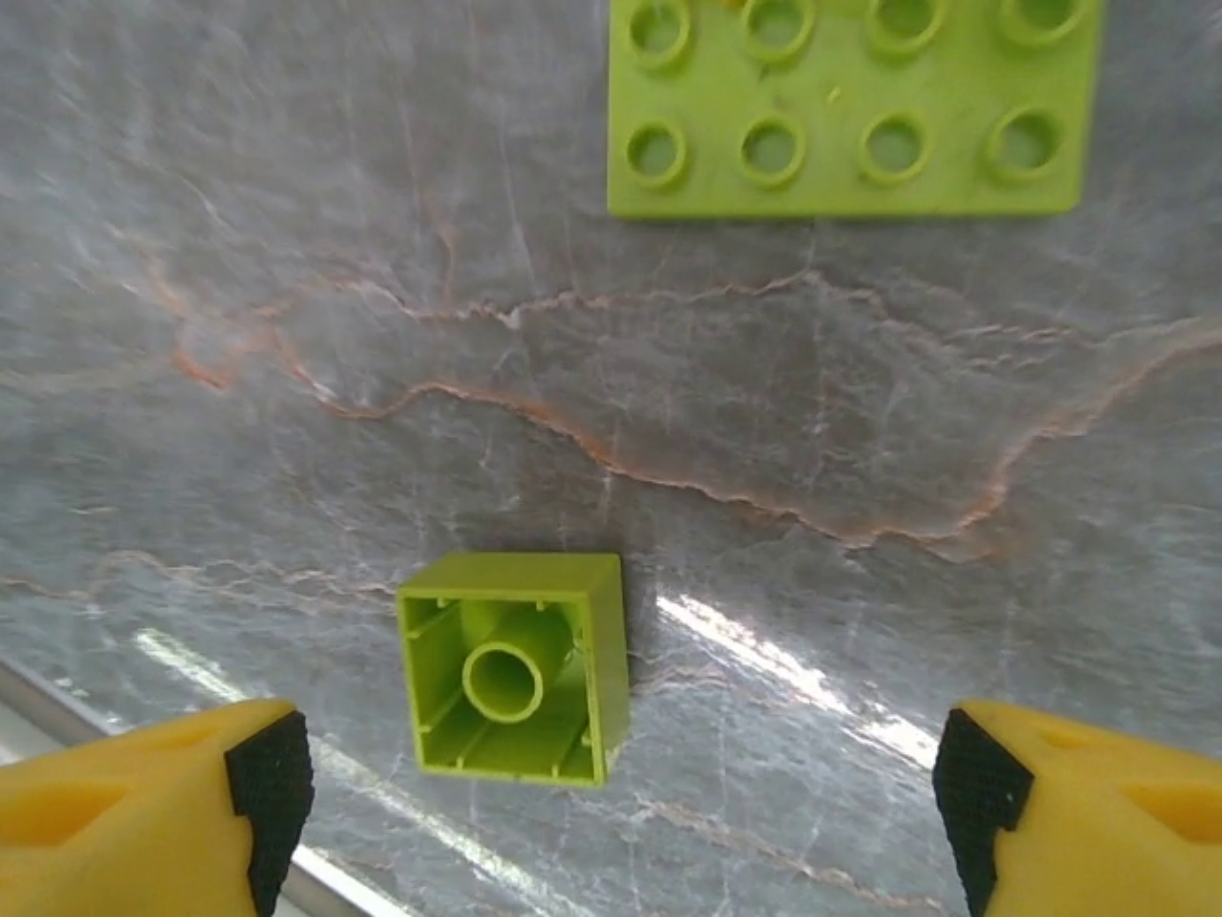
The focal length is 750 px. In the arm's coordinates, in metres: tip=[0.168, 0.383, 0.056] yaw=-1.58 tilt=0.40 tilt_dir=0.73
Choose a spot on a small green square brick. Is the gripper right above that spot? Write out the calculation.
Small green square brick: pixel (516, 644)
Where the gripper would land: (681, 620)
Offset right in the image: about -0.021 m
Offset up in the image: about 0.002 m
Image right, in the arm's axes = (cos(yaw), sin(yaw)) = (cos(-1.58), sin(-1.58)) = (-0.009, -1.000)
Image up, in the arm's axes = (-sin(yaw), cos(yaw)) = (1.000, -0.009)
Move = offset right * image right + offset up * image up = -0.021 * (-0.009, -1.000) + 0.002 * (1.000, -0.009) = (0.002, 0.021) m
Target = tip + move = (0.168, 0.383) + (0.002, 0.021) = (0.170, 0.404) m
Length of the move = sqrt(0.002^2 + 0.021^2) = 0.021 m
Lined up (within 0.02 m)? 0.021 >= 0.02, so no
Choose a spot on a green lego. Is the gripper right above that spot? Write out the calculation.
Green lego: pixel (766, 106)
Where the gripper would land: (681, 620)
Offset right in the image: about 0.013 m
Offset up in the image: about 0.080 m
Image right, in the arm's axes = (cos(yaw), sin(yaw)) = (cos(-1.58), sin(-1.58)) = (-0.009, -1.000)
Image up, in the arm's axes = (-sin(yaw), cos(yaw)) = (1.000, -0.009)
Move = offset right * image right + offset up * image up = 0.013 * (-0.009, -1.000) + 0.080 * (1.000, -0.009) = (0.080, -0.014) m
Target = tip + move = (0.168, 0.383) + (0.080, -0.014) = (0.248, 0.369) m
Length of the move = sqrt(0.080^2 + (-0.014)^2) = 0.081 m
Lined up (within 0.02 m)? 0.081 >= 0.02, so no
